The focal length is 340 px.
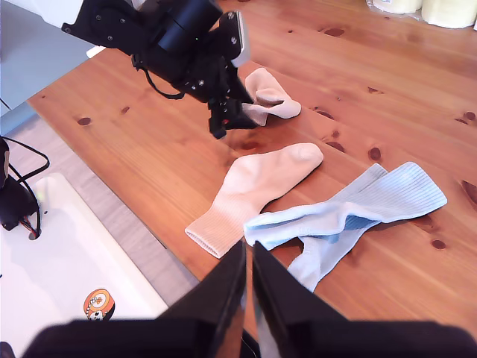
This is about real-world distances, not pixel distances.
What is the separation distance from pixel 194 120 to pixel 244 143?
0.117 metres

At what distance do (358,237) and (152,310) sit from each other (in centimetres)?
25.9

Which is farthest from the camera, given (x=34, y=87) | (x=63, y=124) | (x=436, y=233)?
(x=34, y=87)

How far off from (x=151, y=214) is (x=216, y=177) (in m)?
0.111

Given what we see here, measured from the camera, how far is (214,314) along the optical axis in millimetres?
80

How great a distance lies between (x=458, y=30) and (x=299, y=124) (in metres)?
0.347

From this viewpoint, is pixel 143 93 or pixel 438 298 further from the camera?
pixel 143 93

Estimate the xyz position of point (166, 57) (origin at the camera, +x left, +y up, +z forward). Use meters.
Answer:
(0.088, 0.142, 0.387)

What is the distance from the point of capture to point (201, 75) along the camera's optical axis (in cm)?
41.3

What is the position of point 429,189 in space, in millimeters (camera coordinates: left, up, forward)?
(-224, -10, 409)

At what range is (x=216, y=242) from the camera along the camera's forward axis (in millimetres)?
449

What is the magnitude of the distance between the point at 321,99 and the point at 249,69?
0.168 m

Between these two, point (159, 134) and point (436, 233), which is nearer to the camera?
point (436, 233)

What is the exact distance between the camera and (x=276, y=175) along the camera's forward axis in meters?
0.484

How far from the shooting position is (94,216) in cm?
50.6

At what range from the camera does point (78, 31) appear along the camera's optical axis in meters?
0.347

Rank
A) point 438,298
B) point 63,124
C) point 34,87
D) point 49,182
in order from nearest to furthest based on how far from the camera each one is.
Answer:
point 438,298
point 49,182
point 63,124
point 34,87

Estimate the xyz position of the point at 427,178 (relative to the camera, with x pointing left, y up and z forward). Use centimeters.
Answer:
(-22.3, 0.3, 41.2)

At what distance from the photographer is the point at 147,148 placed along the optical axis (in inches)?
23.04

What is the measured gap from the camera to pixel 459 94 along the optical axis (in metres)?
0.515

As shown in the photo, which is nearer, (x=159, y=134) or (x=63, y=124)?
(x=159, y=134)

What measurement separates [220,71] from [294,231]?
0.213 meters

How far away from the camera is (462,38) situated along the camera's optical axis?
0.586 metres
